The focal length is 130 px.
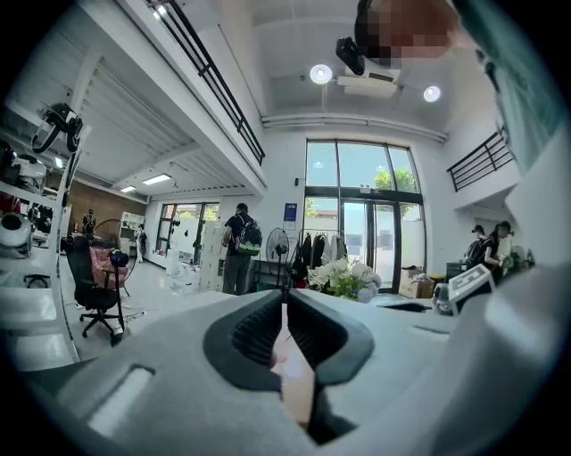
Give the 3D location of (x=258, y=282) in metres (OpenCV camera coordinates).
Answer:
(-0.626, 1.306, 2.908)

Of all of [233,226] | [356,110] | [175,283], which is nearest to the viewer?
[233,226]

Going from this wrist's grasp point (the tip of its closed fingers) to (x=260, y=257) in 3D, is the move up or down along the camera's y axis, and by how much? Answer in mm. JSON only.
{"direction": "down", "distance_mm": 699}

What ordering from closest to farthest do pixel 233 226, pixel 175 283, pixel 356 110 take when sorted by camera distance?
pixel 233 226 → pixel 175 283 → pixel 356 110

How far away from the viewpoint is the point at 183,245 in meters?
3.952

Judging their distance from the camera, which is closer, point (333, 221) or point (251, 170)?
point (251, 170)

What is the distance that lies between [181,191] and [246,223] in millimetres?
3869

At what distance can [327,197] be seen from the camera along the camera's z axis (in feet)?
10.989

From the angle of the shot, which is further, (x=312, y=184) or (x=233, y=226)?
(x=312, y=184)

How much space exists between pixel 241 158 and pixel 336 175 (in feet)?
8.242

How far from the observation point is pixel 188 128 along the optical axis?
3.861 ft

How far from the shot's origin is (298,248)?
2.998 metres

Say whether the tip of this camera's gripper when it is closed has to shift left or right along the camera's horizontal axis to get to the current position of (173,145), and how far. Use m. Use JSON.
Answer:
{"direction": "left", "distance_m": 1.973}

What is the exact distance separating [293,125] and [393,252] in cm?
445.5

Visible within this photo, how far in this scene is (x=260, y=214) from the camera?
3369 mm

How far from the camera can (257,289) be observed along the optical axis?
250.6 centimetres

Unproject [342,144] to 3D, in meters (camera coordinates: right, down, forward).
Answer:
(1.727, -2.497, 3.555)

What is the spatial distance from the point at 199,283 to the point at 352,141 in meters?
5.941

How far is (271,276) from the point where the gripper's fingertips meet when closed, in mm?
3093

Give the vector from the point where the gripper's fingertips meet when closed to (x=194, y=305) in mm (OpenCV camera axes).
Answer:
(-476, 361, 445)

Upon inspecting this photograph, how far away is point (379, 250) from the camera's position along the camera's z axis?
2934 millimetres

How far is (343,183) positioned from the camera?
131.38 inches

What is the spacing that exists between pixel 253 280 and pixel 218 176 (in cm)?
264.5

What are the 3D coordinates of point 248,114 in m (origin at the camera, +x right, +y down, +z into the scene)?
(-0.922, -2.787, 2.703)

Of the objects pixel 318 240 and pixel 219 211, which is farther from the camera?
pixel 219 211

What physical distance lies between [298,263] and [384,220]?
2.506 m

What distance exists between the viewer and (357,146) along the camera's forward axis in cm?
346.8
